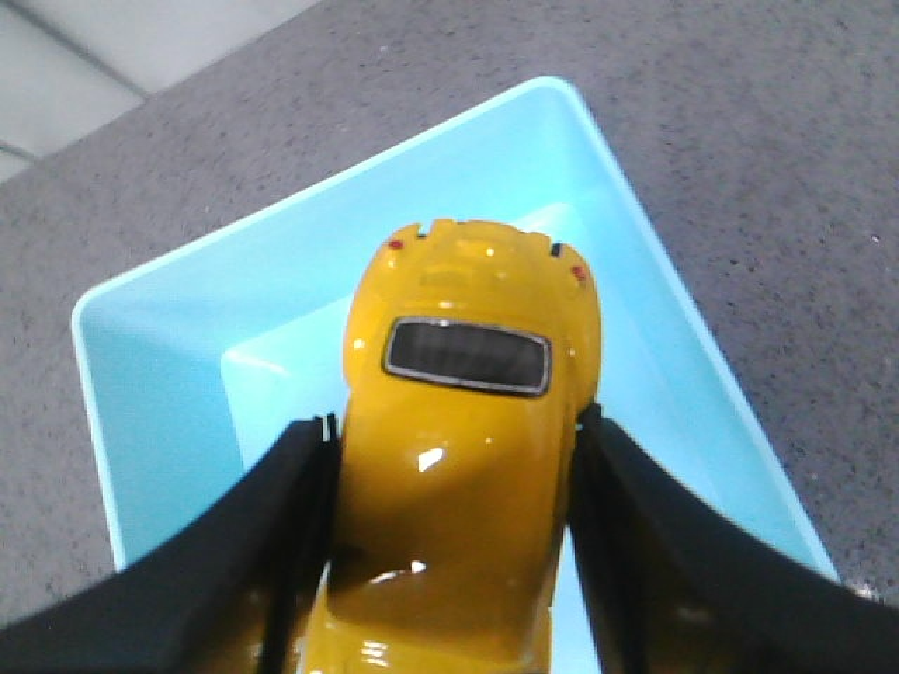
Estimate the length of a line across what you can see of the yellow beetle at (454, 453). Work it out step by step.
True size ~ 3.6 cm
Endpoints: (343, 439), (568, 468)
Apparent size = sqrt((568 - 343)**2 + (468 - 439)**2) = 227 px
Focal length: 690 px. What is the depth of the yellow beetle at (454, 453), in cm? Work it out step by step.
Distance = focal length * true size / apparent size = 690 * 3.6 / 227 = 10.9 cm
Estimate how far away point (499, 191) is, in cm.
33.8
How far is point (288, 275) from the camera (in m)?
0.338
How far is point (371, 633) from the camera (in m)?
0.104
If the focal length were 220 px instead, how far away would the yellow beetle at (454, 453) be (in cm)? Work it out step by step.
Distance = focal length * true size / apparent size = 220 * 3.6 / 227 = 3.5 cm
